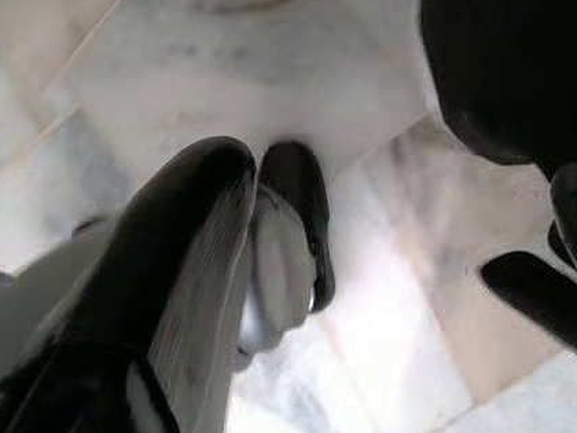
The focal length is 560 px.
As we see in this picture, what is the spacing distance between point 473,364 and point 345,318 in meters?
0.156

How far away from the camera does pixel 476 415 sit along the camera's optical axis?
2.113ft

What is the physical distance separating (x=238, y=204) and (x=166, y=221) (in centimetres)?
2.0

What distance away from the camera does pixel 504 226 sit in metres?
0.599

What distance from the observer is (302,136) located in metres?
0.613

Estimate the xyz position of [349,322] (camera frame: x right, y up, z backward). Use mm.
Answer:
(71, -121, -644)

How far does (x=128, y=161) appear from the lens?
2.124 feet

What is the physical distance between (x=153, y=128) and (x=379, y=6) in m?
0.287

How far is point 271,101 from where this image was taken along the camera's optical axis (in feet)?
2.003

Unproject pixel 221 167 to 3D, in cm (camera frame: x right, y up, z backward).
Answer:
(-1.0, 0.8, -8.7)

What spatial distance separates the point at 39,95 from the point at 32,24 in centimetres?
8.0

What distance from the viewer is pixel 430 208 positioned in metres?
0.607

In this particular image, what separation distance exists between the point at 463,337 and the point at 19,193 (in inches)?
21.34

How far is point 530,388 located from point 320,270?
281 millimetres

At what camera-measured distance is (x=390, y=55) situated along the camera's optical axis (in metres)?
0.582

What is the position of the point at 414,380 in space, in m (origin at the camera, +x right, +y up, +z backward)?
(0.146, -0.189, -0.646)

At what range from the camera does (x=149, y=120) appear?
2.082 feet

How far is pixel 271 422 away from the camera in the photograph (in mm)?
680
